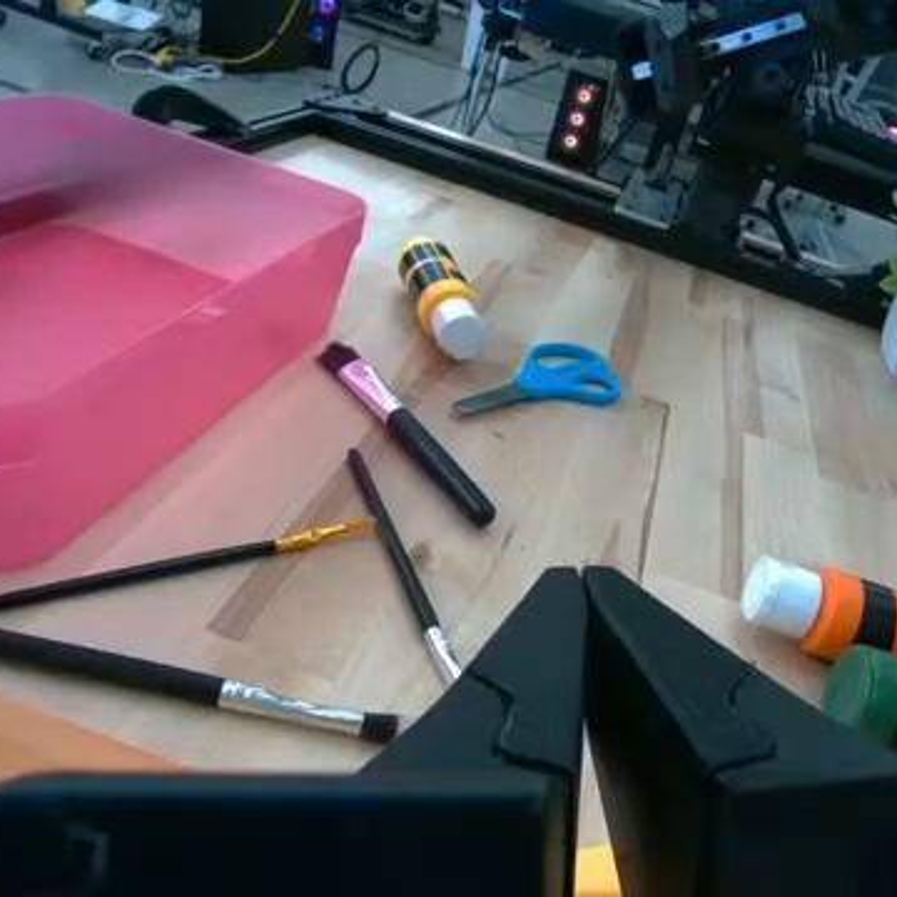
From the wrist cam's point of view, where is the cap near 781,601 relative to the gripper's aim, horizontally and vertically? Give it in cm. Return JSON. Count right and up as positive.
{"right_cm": 9.2, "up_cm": -10.0}
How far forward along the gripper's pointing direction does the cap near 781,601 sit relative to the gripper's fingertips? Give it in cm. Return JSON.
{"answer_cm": 17.1}
